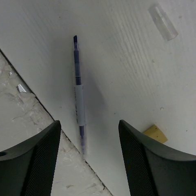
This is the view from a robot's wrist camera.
Looking at this frame, how far are the fingertips from the tan eraser located at (155, 133) in meters? No need to be exact.
0.09 m
Which way must you shift to be aligned with the slim dark-blue pen located at (78, 110): left or right?
left
